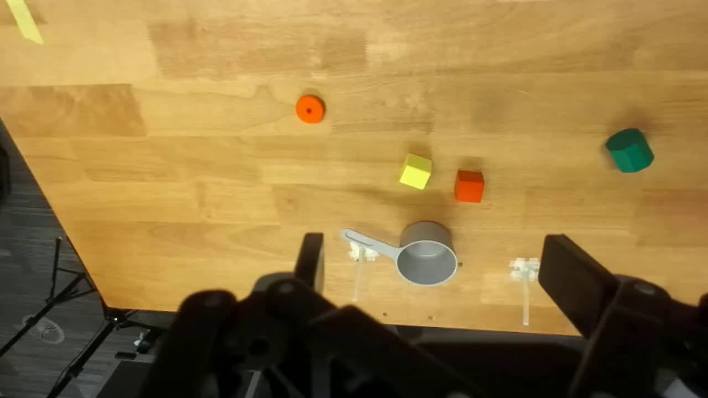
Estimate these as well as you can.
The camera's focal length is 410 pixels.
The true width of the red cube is 37 mm.
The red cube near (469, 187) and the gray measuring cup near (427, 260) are 149 mm apart.
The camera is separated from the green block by 468 mm.
